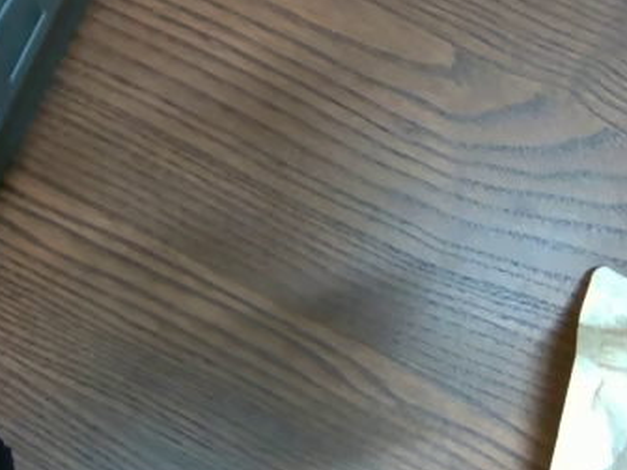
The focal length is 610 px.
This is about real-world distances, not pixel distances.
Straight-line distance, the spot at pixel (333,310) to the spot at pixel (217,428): 2.6 inches.
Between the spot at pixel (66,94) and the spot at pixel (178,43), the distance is 1.9 inches.
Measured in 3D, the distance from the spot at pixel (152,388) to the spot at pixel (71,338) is 1.5 inches.
